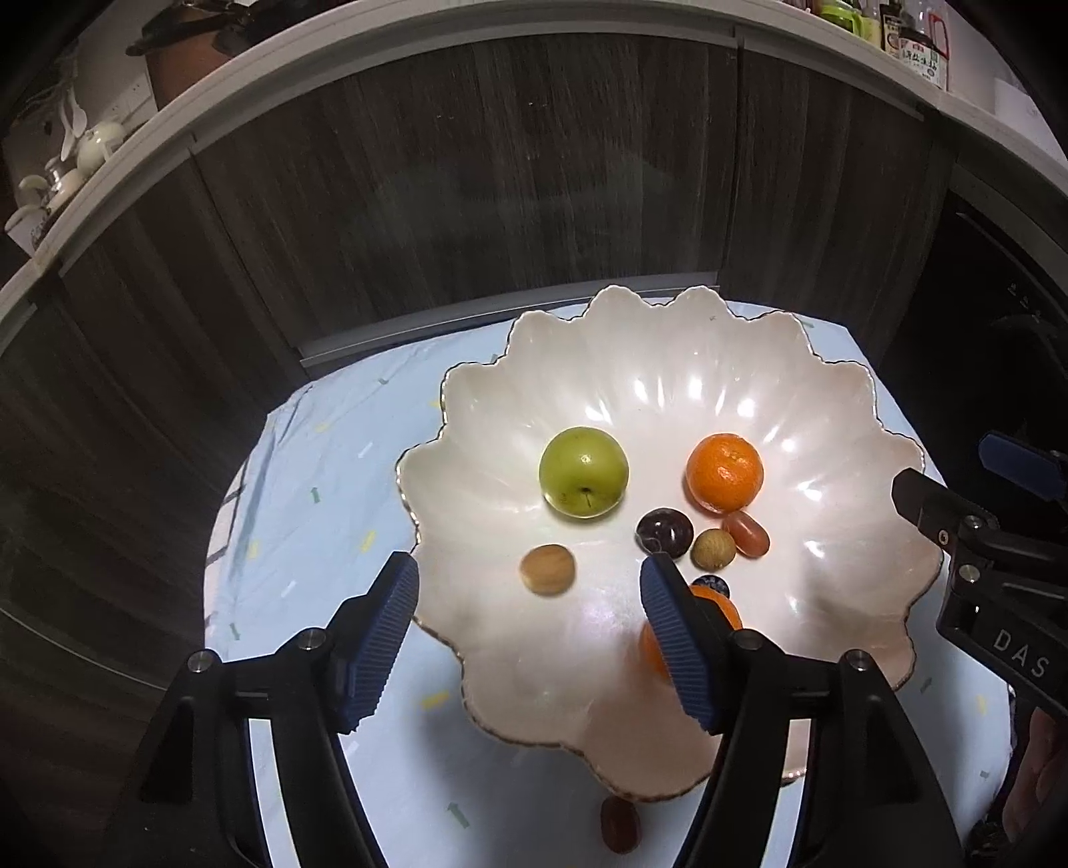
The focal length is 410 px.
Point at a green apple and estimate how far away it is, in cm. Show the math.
Pixel: (583, 472)
Endpoints: (584, 426), (584, 519)
Span in the image = 519 - 426 = 93 px
Physical span: about 4.9 cm
Distance from the camera = focal length * physical span / span in the image = 410 * 4.9 / 93 = 21.6 cm
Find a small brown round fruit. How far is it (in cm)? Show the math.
Pixel: (547, 567)
Endpoints: (518, 570), (576, 570)
Span in the image = 576 - 518 = 58 px
Physical span: about 2.9 cm
Distance from the camera = focal length * physical span / span in the image = 410 * 2.9 / 58 = 20.5 cm
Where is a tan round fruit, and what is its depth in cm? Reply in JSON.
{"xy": [714, 547], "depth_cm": 19.3}
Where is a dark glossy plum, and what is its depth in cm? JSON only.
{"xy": [661, 531], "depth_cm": 20.0}
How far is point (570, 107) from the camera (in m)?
0.295
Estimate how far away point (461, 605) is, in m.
0.175
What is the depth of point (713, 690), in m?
0.063
